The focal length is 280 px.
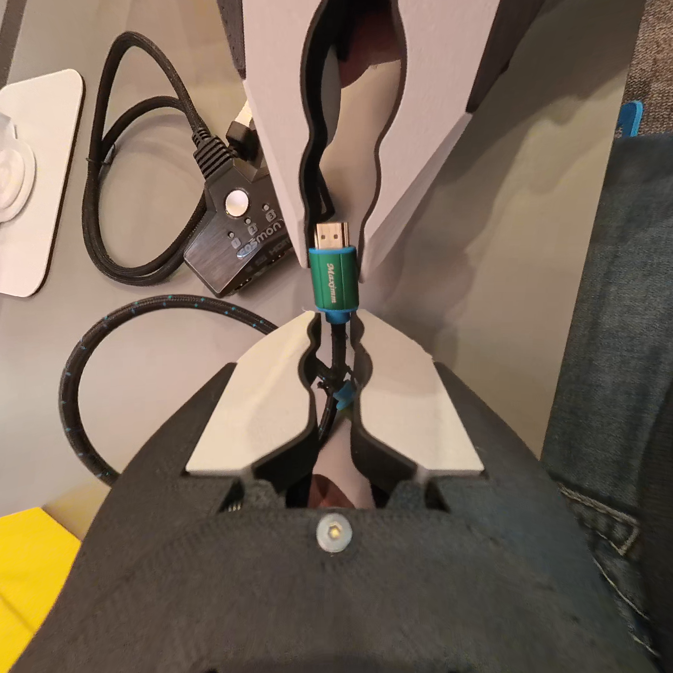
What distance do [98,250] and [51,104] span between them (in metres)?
0.188

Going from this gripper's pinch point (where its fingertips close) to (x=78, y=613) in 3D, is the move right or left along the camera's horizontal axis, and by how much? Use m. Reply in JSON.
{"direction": "left", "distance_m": 0.040}

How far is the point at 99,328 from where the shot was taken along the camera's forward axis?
12.0cm

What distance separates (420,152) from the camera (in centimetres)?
8.6

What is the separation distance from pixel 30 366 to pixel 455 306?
368 mm

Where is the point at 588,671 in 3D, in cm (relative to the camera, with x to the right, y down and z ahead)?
(3.2, 4.3, 3.6)

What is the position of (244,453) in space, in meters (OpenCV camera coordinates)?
(-0.022, 0.027, 0.066)

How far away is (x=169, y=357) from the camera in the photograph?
20.7 cm

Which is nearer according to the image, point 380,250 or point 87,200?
point 380,250

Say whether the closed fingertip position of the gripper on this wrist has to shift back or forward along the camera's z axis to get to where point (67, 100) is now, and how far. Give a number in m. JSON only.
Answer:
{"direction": "forward", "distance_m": 0.131}

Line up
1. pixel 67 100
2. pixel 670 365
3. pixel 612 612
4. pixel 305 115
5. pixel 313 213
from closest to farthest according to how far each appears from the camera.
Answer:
pixel 612 612
pixel 305 115
pixel 313 213
pixel 670 365
pixel 67 100

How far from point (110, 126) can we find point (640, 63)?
115.8 cm

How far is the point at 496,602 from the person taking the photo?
0.136ft

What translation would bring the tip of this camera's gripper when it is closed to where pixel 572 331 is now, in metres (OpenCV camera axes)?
(0.133, 0.007, 0.017)

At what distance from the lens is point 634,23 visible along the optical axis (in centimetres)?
12.9

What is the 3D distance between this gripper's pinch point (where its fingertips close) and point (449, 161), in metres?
0.104

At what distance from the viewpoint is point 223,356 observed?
0.191m

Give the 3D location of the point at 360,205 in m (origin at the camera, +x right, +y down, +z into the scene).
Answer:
(0.014, -0.078, 0.167)

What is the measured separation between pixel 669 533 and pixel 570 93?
19.7cm

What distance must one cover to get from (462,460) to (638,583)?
13.3 centimetres

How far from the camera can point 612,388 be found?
0.465ft

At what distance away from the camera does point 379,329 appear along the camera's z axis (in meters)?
0.110

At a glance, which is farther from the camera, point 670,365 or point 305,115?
point 670,365

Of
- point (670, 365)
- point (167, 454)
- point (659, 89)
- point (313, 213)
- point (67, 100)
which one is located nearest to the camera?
point (167, 454)

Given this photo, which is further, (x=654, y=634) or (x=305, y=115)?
(x=654, y=634)

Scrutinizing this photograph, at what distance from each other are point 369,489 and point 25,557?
24.4cm

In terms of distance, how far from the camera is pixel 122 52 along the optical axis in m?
0.195
